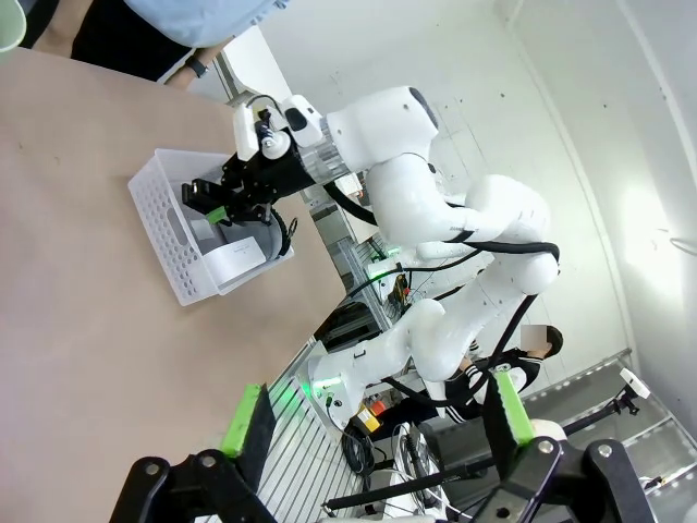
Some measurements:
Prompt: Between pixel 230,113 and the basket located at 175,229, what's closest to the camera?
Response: The basket located at 175,229.

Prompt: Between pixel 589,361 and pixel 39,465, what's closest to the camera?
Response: Pixel 39,465.

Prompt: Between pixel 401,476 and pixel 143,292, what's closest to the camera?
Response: Pixel 143,292.

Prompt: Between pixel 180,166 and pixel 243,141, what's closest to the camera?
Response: Pixel 243,141.

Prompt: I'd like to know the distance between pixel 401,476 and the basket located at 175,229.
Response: 908 millimeters.

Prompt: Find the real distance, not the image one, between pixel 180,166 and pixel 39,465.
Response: 460 millimeters.

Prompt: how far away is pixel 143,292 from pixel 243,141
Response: 225 millimeters.

